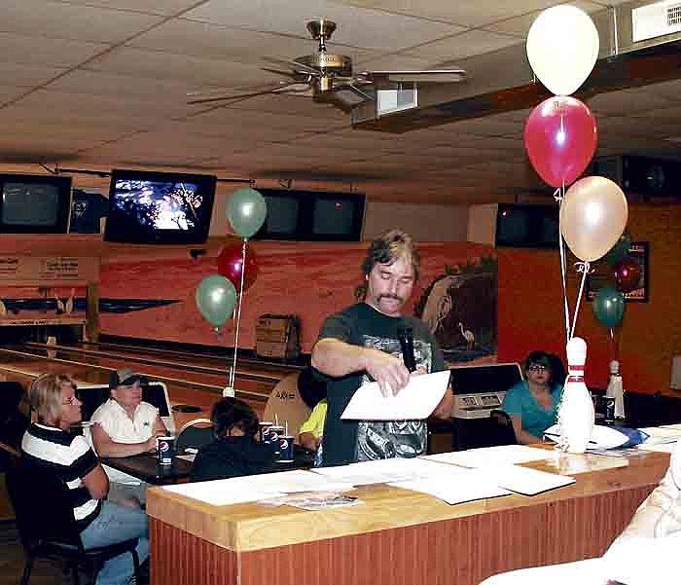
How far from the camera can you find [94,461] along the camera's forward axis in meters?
4.10

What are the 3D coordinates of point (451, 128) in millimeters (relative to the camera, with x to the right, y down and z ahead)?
(562, -824, 5035)

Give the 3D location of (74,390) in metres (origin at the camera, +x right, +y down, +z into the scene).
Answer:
(-1.17, 0.43, 4.39)

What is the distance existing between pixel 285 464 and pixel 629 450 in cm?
211

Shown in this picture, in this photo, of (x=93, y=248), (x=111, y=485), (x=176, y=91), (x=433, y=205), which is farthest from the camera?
(x=93, y=248)

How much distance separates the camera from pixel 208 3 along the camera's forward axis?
2.81m

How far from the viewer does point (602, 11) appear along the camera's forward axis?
116 inches

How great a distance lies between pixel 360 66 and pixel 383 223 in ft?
17.8

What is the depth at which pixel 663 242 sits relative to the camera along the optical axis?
26.2 feet

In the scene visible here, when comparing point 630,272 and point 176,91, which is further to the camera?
point 630,272

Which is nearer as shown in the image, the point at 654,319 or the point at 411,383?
the point at 411,383

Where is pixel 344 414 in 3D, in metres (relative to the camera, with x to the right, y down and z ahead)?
(0.01, 0.27, 2.25)

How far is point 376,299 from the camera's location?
2.69 m

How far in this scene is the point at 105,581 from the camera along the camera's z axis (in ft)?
13.7

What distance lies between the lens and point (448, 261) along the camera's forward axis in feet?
37.4

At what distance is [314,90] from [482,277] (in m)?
7.97

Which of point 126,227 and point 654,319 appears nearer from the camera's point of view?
point 126,227

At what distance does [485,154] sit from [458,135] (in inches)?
30.9

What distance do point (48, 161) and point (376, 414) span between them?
15.5 feet

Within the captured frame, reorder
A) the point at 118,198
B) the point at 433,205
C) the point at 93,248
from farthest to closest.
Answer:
the point at 93,248 → the point at 433,205 → the point at 118,198

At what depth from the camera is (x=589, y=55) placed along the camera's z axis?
262cm

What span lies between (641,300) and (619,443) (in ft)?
19.1

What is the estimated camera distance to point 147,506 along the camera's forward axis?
2174mm
